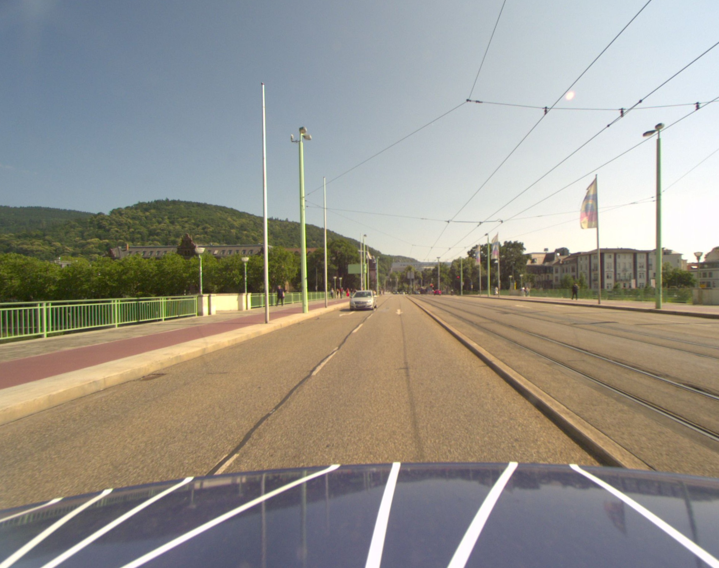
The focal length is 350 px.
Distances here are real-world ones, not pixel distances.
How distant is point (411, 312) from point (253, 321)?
32.2 ft

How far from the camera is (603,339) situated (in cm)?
912

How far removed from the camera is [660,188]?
724 inches

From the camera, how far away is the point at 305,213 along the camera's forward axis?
20.8 meters

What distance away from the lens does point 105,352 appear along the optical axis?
9.28 m

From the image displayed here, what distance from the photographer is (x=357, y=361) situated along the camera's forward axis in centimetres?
790

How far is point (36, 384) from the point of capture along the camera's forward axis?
631 cm

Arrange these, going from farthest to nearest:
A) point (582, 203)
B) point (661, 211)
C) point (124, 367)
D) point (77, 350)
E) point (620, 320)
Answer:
point (582, 203) > point (661, 211) > point (620, 320) > point (77, 350) > point (124, 367)

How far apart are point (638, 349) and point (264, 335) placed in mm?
11295

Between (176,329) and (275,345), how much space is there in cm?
533

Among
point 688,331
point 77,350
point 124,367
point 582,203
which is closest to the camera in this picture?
point 124,367

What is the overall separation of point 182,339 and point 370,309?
54.8ft

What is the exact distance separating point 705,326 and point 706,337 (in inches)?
153

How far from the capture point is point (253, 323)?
1583 centimetres

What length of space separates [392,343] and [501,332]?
409 centimetres

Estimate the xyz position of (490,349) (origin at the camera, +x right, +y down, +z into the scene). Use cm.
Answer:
(328, 164, 829)

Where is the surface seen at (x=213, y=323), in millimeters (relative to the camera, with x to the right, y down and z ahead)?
(-6282, 1772, 15929)

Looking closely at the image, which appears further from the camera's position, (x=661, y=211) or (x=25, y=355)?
(x=661, y=211)

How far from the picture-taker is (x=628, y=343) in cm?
848

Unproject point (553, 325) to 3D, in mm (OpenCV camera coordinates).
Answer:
(7550, 1611, 12590)

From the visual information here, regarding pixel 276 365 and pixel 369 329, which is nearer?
pixel 276 365

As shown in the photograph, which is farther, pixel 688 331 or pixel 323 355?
pixel 688 331

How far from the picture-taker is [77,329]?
12.0 meters
